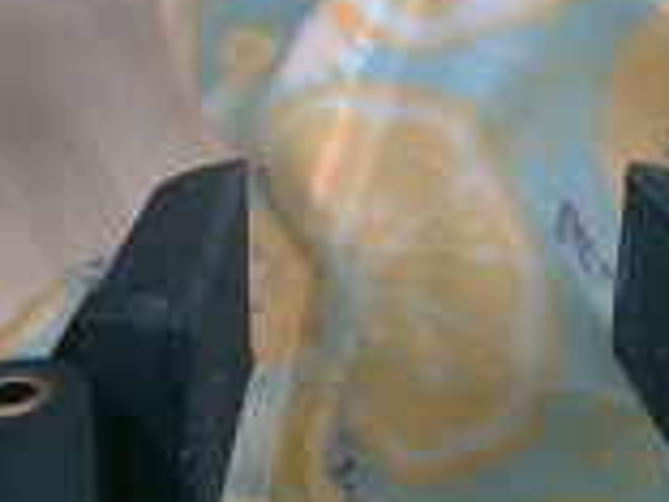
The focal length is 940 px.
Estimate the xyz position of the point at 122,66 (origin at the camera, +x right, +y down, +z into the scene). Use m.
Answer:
(-0.069, -0.060, 0.301)

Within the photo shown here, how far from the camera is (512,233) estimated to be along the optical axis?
0.109 meters

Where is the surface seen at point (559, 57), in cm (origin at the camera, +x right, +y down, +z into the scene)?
(2.6, -2.2, 10.5)

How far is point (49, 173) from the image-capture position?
27.6cm

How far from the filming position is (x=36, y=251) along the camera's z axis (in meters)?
0.261

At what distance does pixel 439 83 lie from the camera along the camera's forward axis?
12.5 cm

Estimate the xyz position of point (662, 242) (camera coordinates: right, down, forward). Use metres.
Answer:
(0.031, -0.001, 0.089)

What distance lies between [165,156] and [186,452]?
0.213 metres

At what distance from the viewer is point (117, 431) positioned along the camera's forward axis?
0.241ft

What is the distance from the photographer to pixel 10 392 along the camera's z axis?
0.069m

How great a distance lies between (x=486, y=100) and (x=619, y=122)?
0.053 ft

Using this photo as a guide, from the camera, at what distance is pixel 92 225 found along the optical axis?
0.874ft

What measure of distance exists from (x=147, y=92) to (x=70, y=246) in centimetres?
6.1

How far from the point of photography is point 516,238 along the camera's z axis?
10.9 centimetres

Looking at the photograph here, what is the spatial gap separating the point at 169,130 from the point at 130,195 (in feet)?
0.085

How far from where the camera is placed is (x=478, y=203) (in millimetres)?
113
